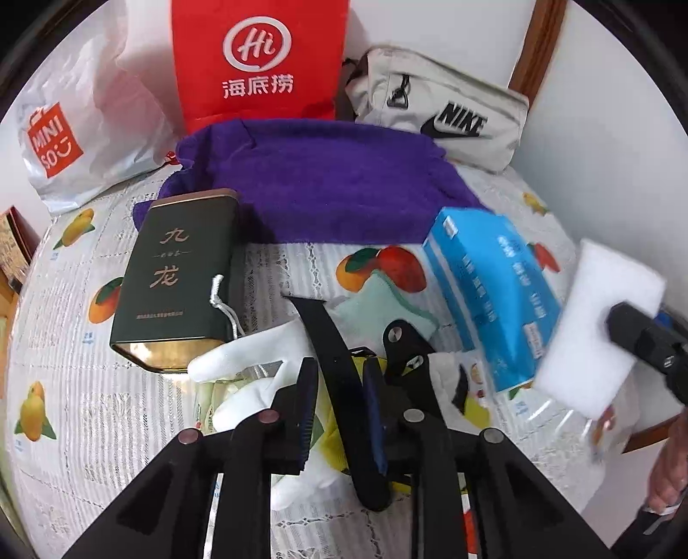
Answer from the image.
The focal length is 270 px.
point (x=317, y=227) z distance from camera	0.223 m
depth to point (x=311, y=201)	0.260 m
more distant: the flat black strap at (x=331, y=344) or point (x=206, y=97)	point (x=206, y=97)
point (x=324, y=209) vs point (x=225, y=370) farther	point (x=324, y=209)
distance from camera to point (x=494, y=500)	0.042 m
